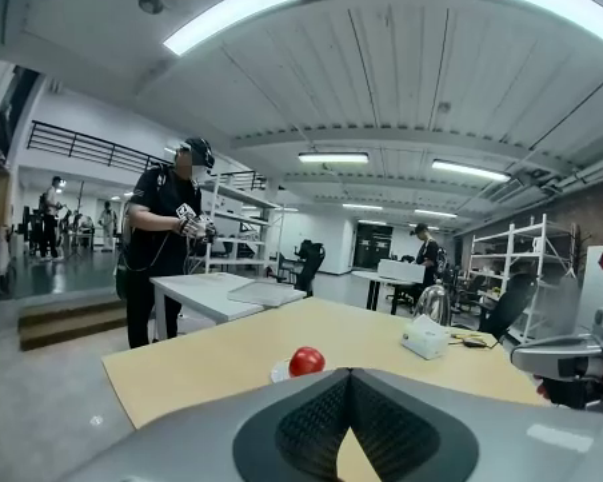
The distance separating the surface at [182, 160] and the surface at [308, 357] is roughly 1.36 m.
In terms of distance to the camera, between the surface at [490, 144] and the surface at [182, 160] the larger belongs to the surface at [490, 144].
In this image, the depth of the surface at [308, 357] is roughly 0.36 m.
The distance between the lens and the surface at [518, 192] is 2.37 m.
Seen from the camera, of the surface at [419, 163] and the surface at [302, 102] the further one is the surface at [419, 163].
